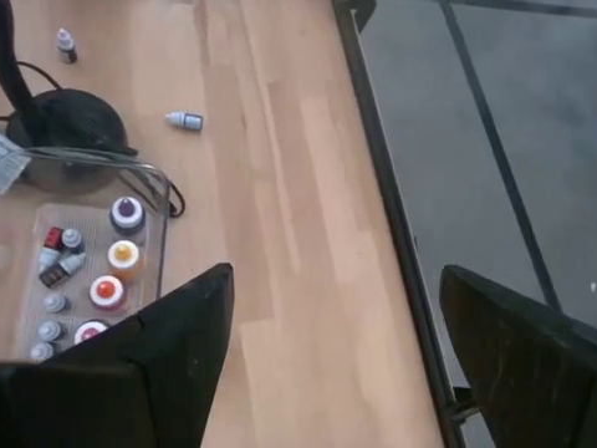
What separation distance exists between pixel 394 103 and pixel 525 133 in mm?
756

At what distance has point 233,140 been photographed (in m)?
0.558

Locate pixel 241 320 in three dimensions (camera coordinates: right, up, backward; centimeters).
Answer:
(-6.9, -11.7, -49.1)

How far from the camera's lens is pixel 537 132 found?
6.833 ft

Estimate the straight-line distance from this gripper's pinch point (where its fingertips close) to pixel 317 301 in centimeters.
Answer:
42.9

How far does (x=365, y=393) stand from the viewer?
1.685ft

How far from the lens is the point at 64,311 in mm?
431

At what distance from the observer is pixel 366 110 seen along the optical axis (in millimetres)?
640

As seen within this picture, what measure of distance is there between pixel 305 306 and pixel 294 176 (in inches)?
7.16

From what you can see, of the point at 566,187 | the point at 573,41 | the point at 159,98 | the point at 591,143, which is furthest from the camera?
the point at 573,41

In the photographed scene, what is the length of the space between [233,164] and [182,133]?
7.9 cm

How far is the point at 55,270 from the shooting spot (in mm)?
421

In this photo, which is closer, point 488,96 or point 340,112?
point 340,112

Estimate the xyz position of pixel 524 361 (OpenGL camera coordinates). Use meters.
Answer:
(0.040, -0.024, -0.072)

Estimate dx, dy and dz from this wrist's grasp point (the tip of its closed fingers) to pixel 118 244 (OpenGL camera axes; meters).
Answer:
(-0.178, -0.001, -0.268)

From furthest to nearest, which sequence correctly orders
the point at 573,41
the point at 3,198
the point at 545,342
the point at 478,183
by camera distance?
the point at 573,41, the point at 478,183, the point at 3,198, the point at 545,342

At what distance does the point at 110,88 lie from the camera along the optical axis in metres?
0.521

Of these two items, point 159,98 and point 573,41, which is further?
point 573,41

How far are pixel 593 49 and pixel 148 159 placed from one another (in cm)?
298.2

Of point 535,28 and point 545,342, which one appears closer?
point 545,342

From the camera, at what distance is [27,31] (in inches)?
19.95

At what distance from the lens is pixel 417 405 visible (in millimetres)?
531

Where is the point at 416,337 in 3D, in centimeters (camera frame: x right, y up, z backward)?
(16.2, -15.7, -55.9)

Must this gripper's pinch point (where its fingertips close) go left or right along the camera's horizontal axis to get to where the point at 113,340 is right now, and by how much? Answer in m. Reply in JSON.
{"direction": "left", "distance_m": 0.039}

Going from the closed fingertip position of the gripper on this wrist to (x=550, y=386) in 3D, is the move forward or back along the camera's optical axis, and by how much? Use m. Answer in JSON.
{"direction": "back", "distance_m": 0.043}

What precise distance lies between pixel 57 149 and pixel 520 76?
7.878ft

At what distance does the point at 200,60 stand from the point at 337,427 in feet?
1.724
